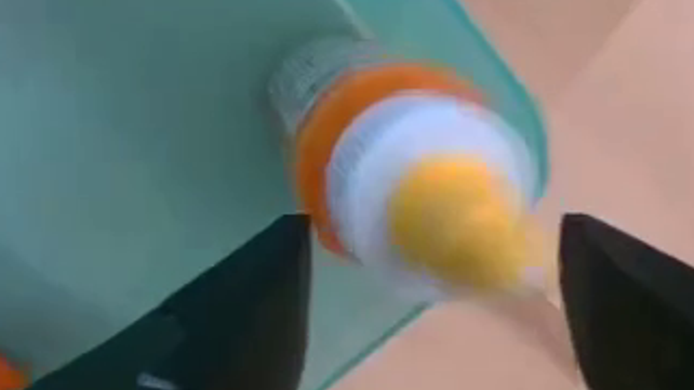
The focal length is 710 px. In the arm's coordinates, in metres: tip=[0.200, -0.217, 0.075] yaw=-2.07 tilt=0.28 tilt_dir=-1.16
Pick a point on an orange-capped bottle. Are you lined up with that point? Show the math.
Orange-capped bottle: at (398, 179)
Where the gripper would land: (453, 255)
Gap right in the picture ≈ -0.010 m
Gap up in the picture ≈ 0.014 m
Picture right, in the arm's axes = (cos(yaw), sin(yaw)) = (cos(-2.07), sin(-2.07)) = (-0.479, -0.878)
Picture up, in the arm's axes = (-sin(yaw), cos(yaw)) = (0.878, -0.479)
Move = gap right × picture right + gap up × picture up = -0.010 × (-0.479, -0.878) + 0.014 × (0.878, -0.479) = (0.017, 0.002) m
New position = tip + move = (0.200, -0.217) + (0.017, 0.002) = (0.217, -0.215) m
Distance to move = √(0.017² + 0.002²) = 0.017 m
Lined up (within 0.02 m)? 0.017 < 0.02, so yes
